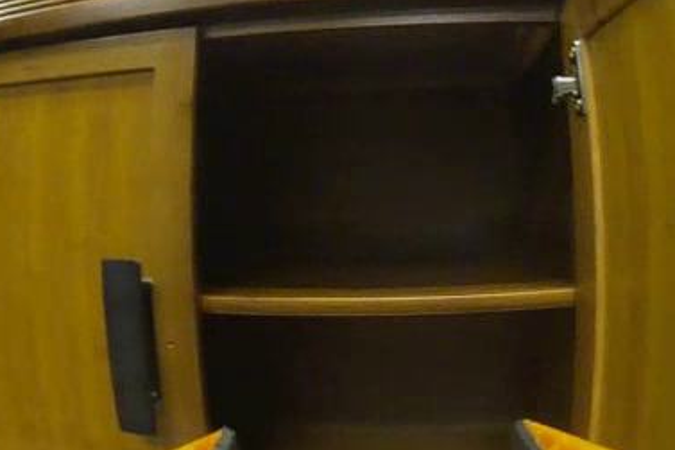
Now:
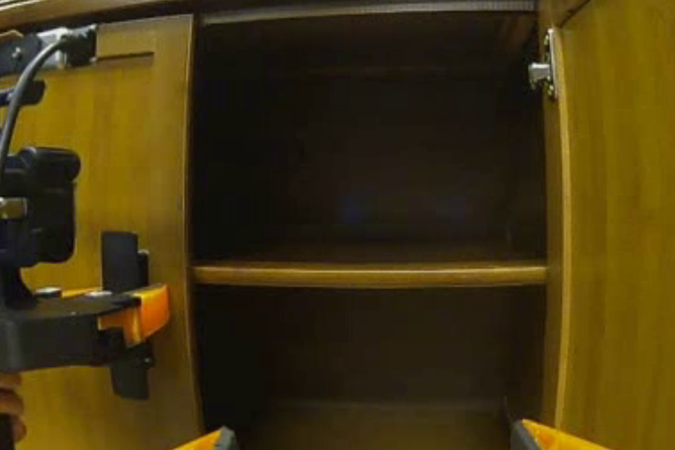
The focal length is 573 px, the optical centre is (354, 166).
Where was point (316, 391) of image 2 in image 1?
[323, 415]
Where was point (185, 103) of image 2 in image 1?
[188, 121]
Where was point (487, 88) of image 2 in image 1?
[500, 104]
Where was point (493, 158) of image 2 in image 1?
[501, 173]
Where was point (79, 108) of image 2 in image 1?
[75, 127]
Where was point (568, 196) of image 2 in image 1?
[599, 214]
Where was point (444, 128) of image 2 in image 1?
[451, 143]
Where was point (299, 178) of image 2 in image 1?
[302, 197]
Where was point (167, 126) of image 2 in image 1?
[170, 145]
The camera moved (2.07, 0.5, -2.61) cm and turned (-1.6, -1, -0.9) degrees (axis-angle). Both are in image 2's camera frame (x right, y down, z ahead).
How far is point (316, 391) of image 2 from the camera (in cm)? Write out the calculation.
In image 1: (323, 415)
Lens distortion: too large to triangulate
Estimated depth ≈ 83.8 cm
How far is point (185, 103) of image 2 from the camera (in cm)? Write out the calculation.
In image 1: (188, 121)
Lens distortion: too large to triangulate
Estimated depth ≈ 46.2 cm
